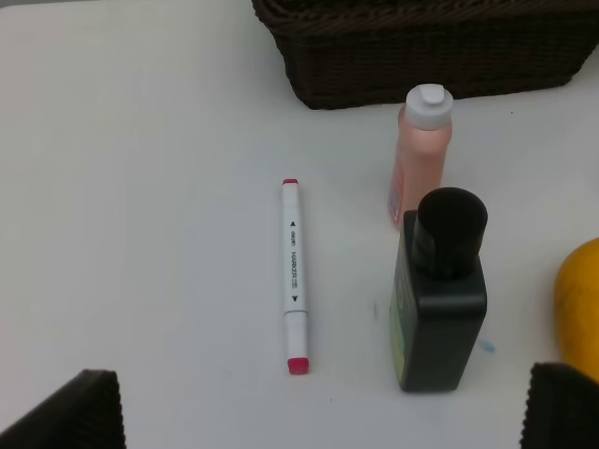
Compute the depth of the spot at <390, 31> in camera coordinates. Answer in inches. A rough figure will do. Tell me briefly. The camera is separated from the spot at <390, 31> by 18 inches.
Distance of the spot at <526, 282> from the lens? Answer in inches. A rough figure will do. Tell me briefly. Along the camera's viewing axis, the spot at <526, 282> is 17 inches out.
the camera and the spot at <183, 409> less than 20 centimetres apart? No
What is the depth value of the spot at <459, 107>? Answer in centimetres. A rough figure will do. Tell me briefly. Relative to the camera, the spot at <459, 107> sits at a depth of 53 centimetres.
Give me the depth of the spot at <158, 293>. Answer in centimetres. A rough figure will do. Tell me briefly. The camera is separated from the spot at <158, 293> by 43 centimetres.
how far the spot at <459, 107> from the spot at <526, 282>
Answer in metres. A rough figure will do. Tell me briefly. The spot at <459, 107> and the spot at <526, 282> are 0.17 metres apart.
